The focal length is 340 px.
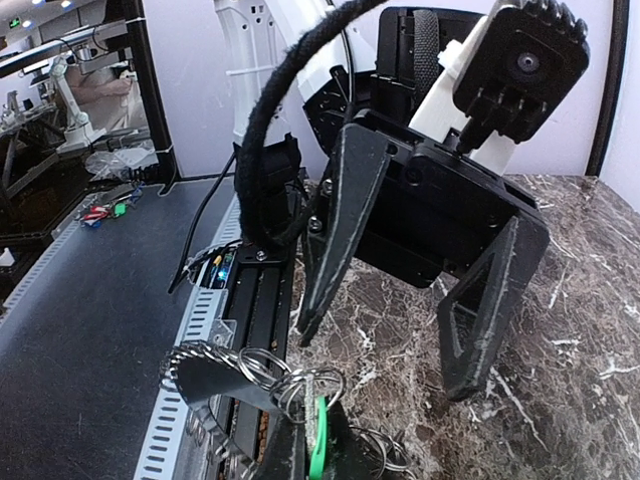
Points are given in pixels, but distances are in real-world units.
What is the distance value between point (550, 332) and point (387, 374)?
7.94 inches

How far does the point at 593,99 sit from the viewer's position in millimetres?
589

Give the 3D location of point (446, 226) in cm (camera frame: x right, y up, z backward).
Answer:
(5.8, 0.6, -15.0)

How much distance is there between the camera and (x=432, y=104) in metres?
0.14

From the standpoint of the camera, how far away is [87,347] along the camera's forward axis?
34.2cm

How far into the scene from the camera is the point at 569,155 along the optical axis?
0.68 m

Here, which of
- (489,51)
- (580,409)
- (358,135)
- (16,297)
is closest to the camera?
(489,51)

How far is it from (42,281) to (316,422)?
1.958 feet

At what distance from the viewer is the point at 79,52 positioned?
1.941 ft

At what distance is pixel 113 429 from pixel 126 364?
0.08 meters

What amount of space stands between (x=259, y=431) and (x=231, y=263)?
245 millimetres

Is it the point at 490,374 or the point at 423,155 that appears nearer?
the point at 423,155

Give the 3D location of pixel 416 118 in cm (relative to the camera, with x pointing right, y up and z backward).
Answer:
(4.5, 5.7, -15.1)

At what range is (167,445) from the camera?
254mm

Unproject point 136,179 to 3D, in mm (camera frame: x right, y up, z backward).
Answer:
(-433, 144, -725)

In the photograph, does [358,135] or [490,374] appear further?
[490,374]

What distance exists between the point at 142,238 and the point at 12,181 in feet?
11.03

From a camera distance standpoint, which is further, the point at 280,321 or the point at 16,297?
the point at 16,297

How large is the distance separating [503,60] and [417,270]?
10.6 cm

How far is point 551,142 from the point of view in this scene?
66.0 cm

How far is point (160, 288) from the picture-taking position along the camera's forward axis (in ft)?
1.41

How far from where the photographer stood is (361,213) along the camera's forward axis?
0.12m

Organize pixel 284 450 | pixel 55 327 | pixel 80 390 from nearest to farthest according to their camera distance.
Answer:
pixel 284 450, pixel 80 390, pixel 55 327
